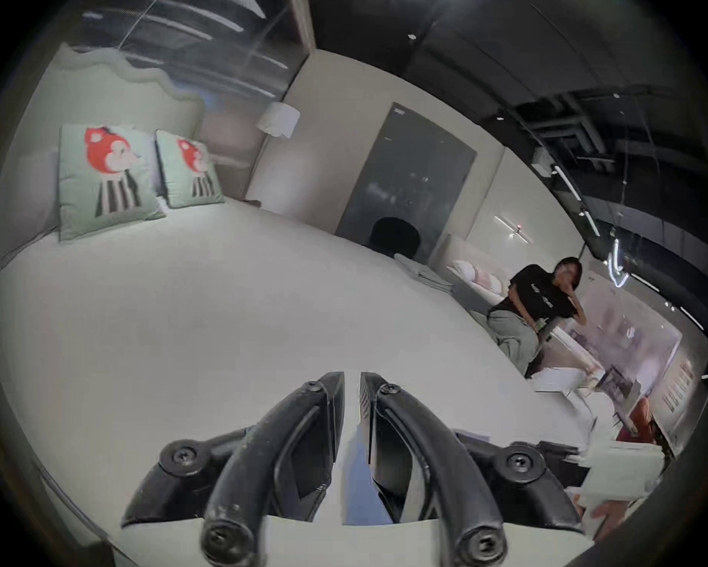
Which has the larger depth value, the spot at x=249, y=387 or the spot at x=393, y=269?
spot at x=393, y=269
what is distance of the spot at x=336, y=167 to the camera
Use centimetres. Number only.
258
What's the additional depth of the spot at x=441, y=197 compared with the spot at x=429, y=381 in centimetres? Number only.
244
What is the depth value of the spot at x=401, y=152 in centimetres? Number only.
257
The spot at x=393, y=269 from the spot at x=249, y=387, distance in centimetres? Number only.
101
